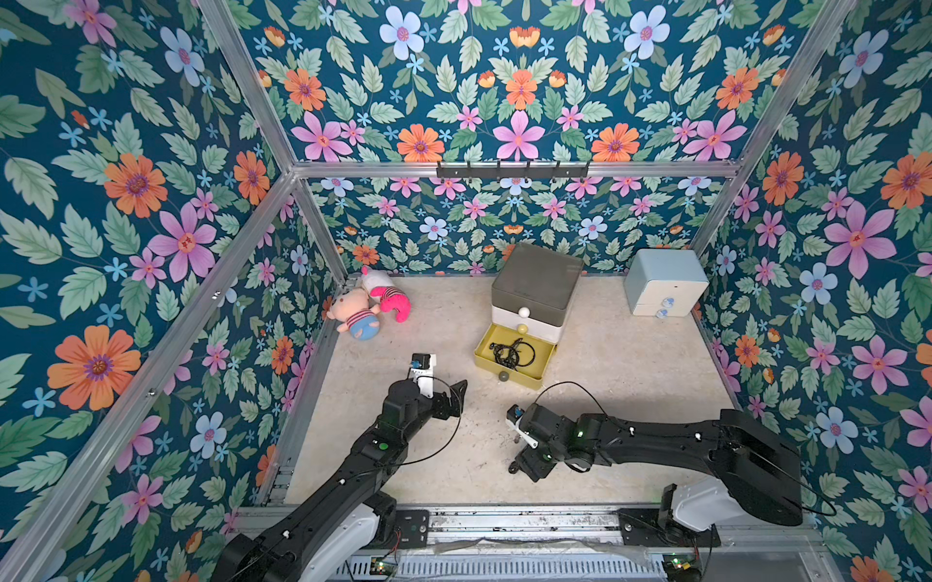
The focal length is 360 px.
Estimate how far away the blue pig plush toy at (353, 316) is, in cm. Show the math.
True span ≈ 12.5 cm
Edges: (336, 330), (370, 301)
Span in pixels = √((370 − 336)² + (330 − 301)²) = 45 px
Distance = focal length × true span ÷ span in pixels = 360 × 12.5 ÷ 45 = 100.0 cm
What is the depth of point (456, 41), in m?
0.734
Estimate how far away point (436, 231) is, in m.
1.130
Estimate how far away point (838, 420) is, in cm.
71.4
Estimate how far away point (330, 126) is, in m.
0.873
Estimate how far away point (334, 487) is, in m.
0.528
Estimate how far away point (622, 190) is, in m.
1.020
